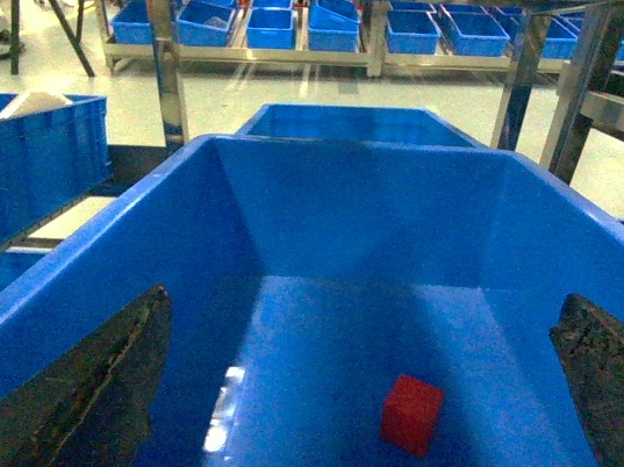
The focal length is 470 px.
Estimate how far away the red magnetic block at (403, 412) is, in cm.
31.9
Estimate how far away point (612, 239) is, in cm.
31.5
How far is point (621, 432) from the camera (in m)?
0.081
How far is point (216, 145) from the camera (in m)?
0.511
